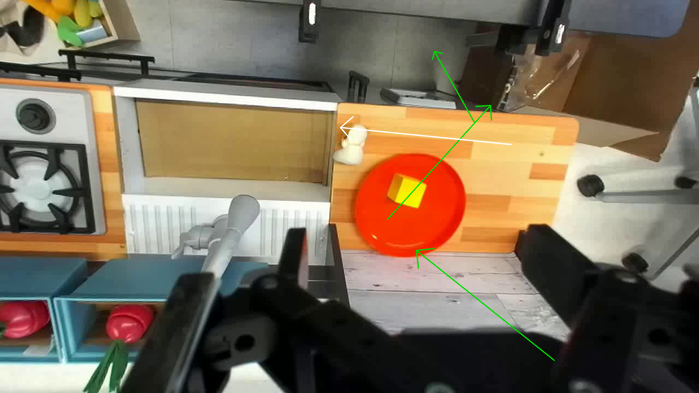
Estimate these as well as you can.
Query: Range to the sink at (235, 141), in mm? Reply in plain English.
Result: The camera sees the sink at (235, 141) at a depth of 710 millimeters.
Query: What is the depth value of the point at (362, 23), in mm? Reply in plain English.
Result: The point at (362, 23) lies at roughly 1123 millimeters from the camera.
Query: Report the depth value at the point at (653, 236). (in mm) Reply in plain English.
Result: Looking through the camera, the point at (653, 236) is about 1426 millimeters away.
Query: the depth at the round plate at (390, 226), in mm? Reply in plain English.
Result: From the lens, the round plate at (390, 226) is about 698 millimeters away.
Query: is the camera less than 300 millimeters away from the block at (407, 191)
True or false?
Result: false
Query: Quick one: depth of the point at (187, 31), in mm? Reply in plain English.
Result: The distance from the camera to the point at (187, 31) is 1087 millimeters.
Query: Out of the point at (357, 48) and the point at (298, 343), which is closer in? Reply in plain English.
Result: Comparing the point at (357, 48) and the point at (298, 343), the smaller distance from the camera belongs to the point at (298, 343).
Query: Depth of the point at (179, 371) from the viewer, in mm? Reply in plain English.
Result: The estimated depth of the point at (179, 371) from the camera is 81 millimeters.
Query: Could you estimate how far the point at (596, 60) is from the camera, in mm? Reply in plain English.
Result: The camera is separated from the point at (596, 60) by 1157 millimeters.
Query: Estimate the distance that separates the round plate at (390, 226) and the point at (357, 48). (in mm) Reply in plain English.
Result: As the crow flies, the round plate at (390, 226) to the point at (357, 48) is 656 millimeters.
